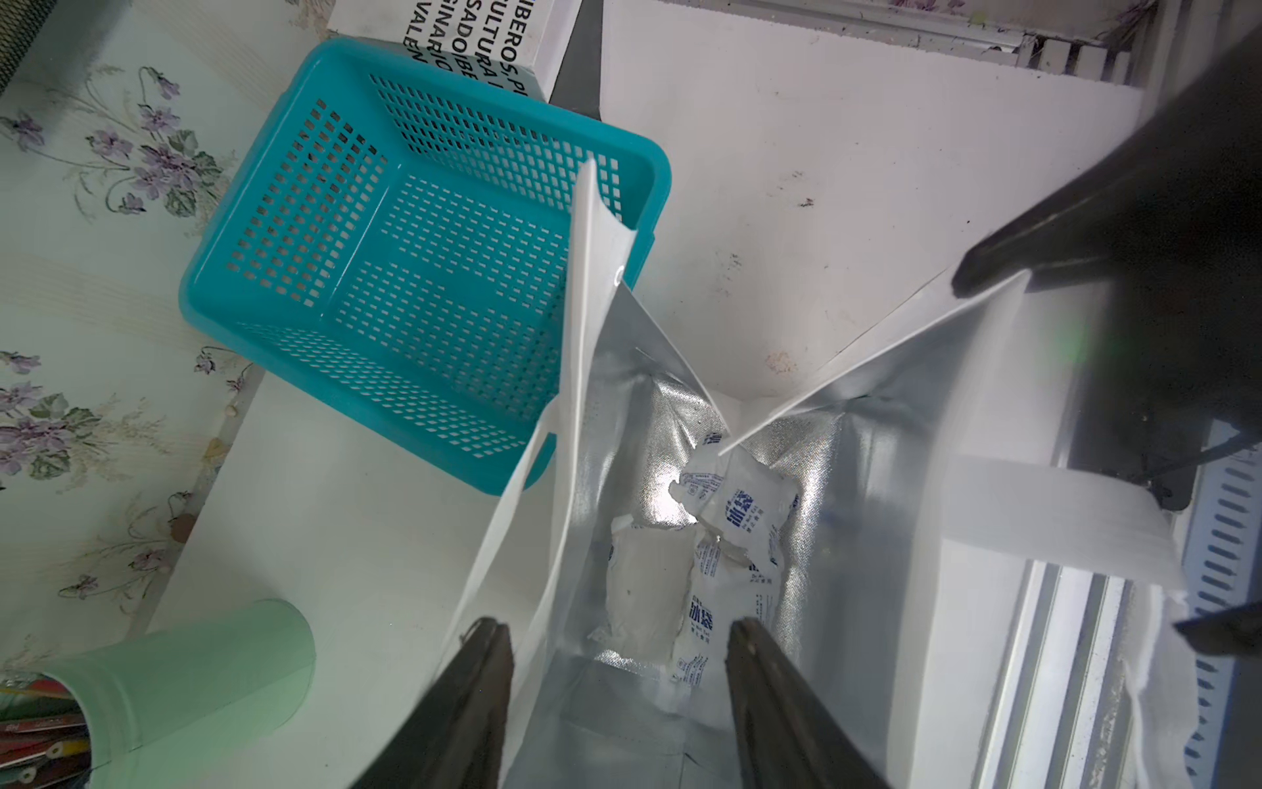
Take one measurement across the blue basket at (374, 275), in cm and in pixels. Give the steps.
True size ≈ 26.2 cm
Edge pixels: (334, 407), (511, 94)
Size in the image = √((511 - 334)² + (407 - 94)²) = 360 px
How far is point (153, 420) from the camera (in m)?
0.43
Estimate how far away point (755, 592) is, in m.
0.34
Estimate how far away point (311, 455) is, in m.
0.44
